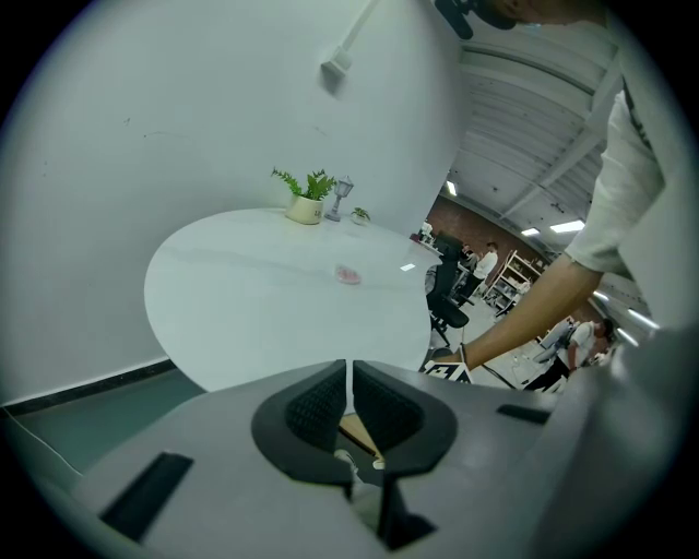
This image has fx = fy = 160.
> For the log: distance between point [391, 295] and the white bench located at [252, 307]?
roughly 9.5 inches
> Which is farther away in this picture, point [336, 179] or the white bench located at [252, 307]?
point [336, 179]
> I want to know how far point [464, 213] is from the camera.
roughly 160.1 inches
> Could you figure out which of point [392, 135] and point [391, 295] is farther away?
point [392, 135]
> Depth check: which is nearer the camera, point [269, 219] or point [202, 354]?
point [202, 354]
